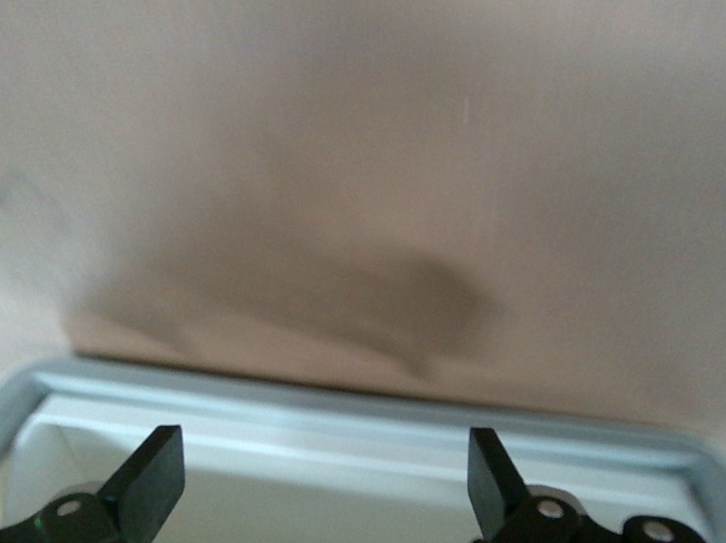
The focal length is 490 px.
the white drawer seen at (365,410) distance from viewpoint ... 19 centimeters.
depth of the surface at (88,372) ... 20 centimeters.
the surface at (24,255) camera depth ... 18 centimeters.
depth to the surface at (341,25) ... 12 centimeters.
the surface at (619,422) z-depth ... 19 centimeters.
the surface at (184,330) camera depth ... 19 centimeters.
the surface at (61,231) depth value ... 17 centimeters.
